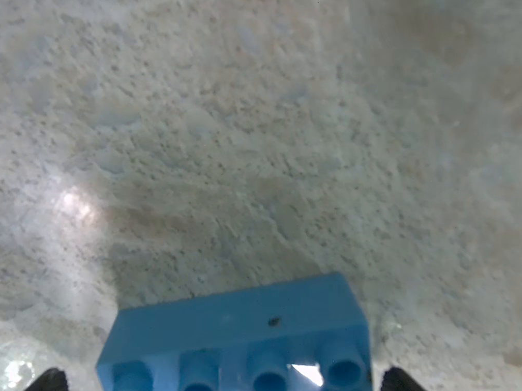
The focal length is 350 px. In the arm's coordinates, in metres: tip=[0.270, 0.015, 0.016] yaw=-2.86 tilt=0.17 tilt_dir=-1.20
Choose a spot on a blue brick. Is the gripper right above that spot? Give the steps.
Blue brick: pixel (232, 324)
Where the gripper would land: (223, 381)
Error right in the image ≈ 0.001 m
Error up in the image ≈ 0.019 m
Image right, in the arm's axes = (cos(yaw), sin(yaw)) = (cos(-2.86), sin(-2.86)) = (-0.961, -0.278)
Image up, in the arm's axes = (-sin(yaw), cos(yaw)) = (0.278, -0.961)
Move = error right × image right + error up × image up = 0.001 × (-0.961, -0.278) + 0.019 × (0.278, -0.961) = (0.004, -0.019) m
New position = tip + move = (0.270, 0.015) + (0.004, -0.019) = (0.274, -0.004) m
Length of the move = √(0.004² + (-0.019)²) = 0.019 m
Lined up (within 0.02 m)? 0.019 < 0.02, so yes
